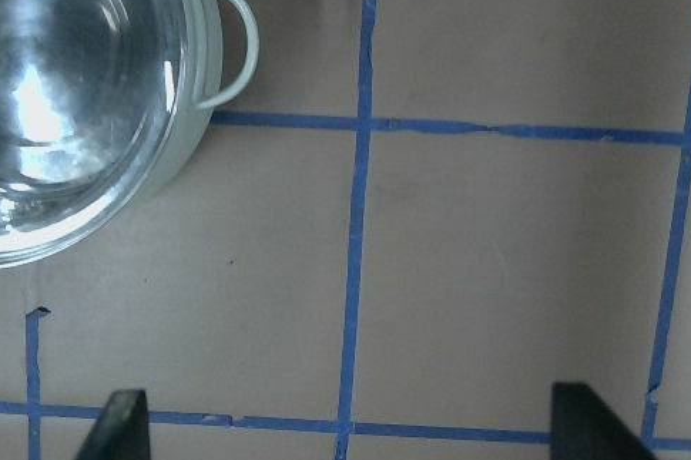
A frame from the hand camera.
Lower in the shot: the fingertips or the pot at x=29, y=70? the fingertips
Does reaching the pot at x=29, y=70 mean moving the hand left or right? left
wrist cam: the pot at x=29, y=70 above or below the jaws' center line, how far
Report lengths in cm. up: 8.5
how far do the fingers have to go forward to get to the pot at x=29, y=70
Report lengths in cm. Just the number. 21.5
